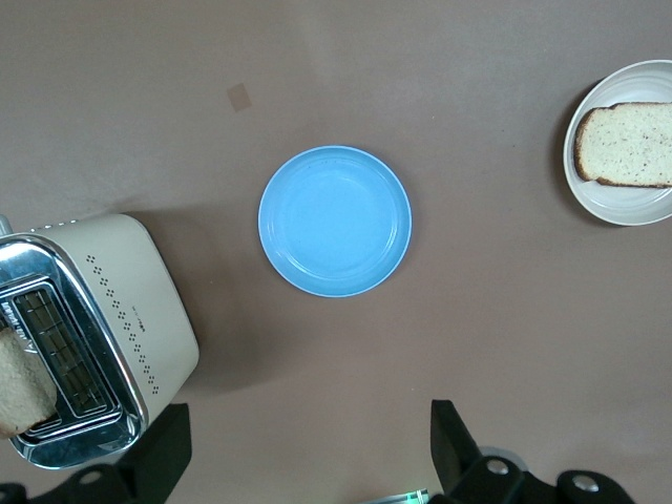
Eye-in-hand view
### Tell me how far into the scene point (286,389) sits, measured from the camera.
24.0 in

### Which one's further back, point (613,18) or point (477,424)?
Point (477,424)

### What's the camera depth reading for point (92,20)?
19.6 in

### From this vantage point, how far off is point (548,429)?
24.4 in

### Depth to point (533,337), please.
23.1 in

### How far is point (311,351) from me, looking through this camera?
23.4 in

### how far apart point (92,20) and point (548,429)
33.3 in

